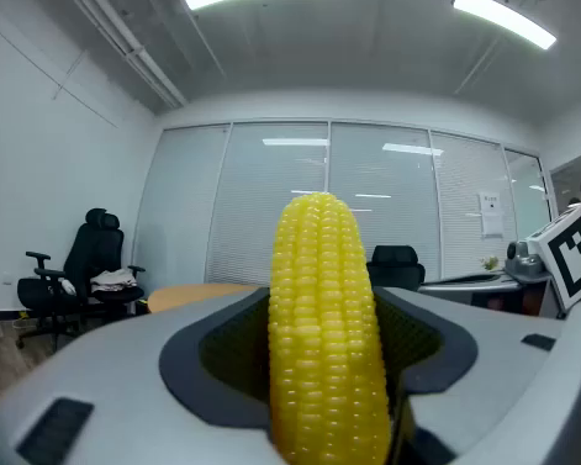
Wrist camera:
### The spot at 389,141 or the spot at 205,106: which one is farther away from the camera? Return JSON.
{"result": "spot at 205,106"}

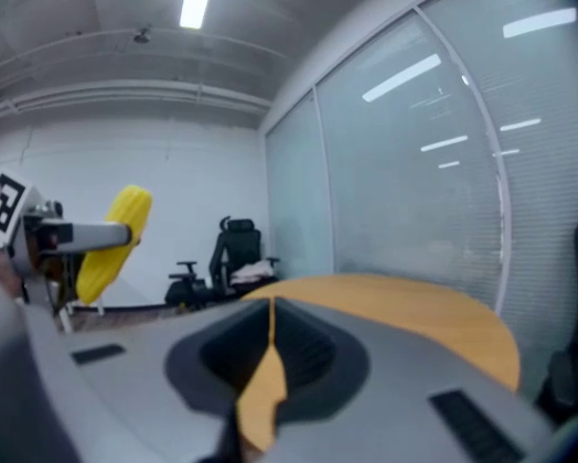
### The spot at 260,137 or the spot at 387,270: which one is farther away from the camera? Return JSON.
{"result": "spot at 260,137"}

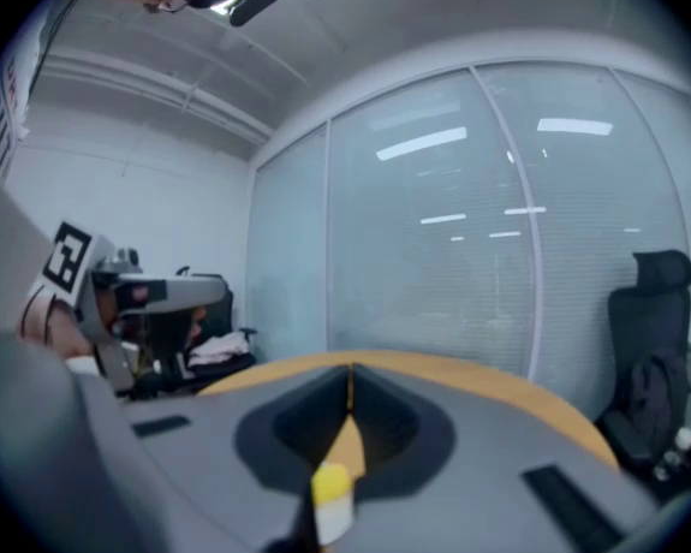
### The spot at 426,254 or the spot at 252,333: which one is farther away from the camera? Return JSON.
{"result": "spot at 252,333"}

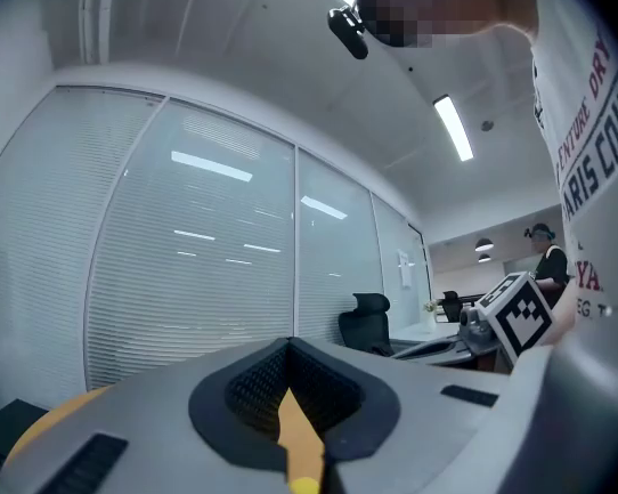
### The spot at 400,123 or the spot at 385,165: which one is farther away from the camera? Return JSON.
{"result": "spot at 385,165"}

